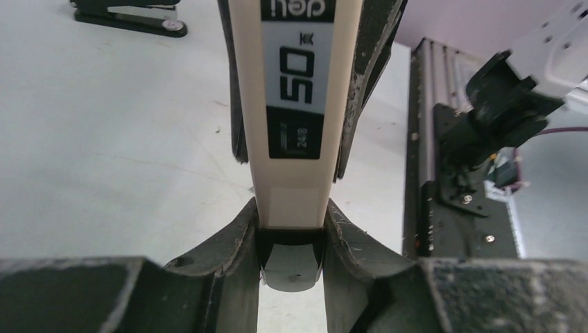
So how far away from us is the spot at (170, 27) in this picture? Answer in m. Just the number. 0.450
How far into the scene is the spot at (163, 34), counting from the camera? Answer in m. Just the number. 0.449
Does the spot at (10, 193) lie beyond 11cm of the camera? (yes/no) yes
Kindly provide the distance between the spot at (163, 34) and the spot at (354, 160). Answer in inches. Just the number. 13.5
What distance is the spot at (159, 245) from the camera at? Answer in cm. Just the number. 28.2
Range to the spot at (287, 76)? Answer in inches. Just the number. 2.8
